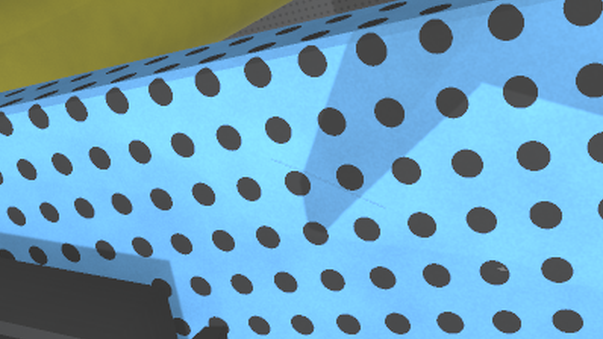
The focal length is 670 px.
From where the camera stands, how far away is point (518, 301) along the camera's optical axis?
156mm

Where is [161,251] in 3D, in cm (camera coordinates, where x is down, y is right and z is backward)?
(2.4, -4.0, -20.0)

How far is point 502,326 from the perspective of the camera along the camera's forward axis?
0.162m

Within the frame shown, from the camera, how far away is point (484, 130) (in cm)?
14.0

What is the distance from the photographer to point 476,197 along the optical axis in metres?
0.148

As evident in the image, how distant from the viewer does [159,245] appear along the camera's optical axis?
19.9 centimetres

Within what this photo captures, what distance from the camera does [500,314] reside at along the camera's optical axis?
0.160 m

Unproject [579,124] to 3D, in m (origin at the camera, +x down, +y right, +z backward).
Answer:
(-0.009, 0.056, -0.131)

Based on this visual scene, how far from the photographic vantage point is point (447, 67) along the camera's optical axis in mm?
138

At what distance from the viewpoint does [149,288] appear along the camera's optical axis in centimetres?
20.7

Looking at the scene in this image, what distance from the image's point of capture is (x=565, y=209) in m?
0.141

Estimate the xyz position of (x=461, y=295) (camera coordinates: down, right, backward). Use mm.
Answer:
(31, 39, -163)
